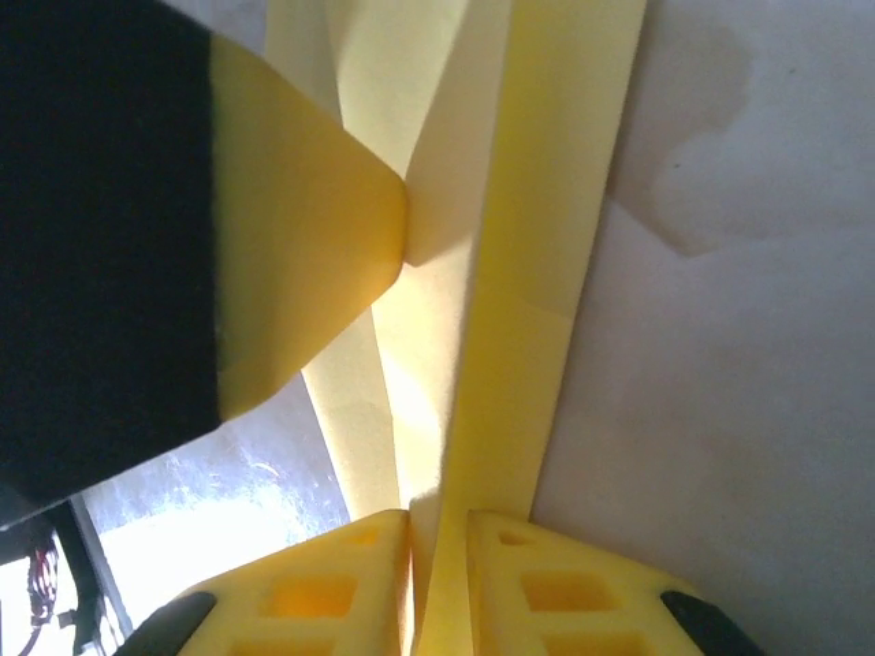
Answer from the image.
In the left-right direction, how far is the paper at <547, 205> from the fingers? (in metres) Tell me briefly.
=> Around 0.016 metres right.
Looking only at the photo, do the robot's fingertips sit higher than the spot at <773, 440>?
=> No.
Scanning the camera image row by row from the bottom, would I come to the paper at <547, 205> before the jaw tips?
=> No.
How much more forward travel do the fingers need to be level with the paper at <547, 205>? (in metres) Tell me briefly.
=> Still 0.010 metres.
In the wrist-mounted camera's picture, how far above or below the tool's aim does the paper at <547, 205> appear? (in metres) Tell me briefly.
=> Target offset 0.055 metres up.
